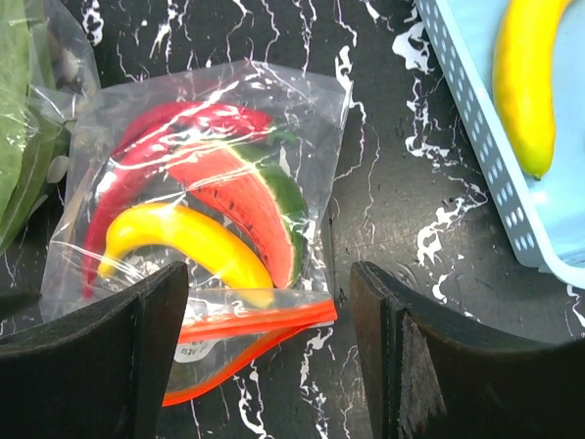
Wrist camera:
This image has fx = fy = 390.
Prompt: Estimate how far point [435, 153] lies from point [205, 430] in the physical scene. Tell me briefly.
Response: The real-world distance between point [205, 430] and point [435, 153] is approximately 10.7 inches.

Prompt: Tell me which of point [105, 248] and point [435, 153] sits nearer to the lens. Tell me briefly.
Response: Point [105, 248] and point [435, 153] differ in depth, and the closer of them is point [435, 153].

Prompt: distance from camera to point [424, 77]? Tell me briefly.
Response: Point [424, 77] appears at a camera distance of 11.3 inches.

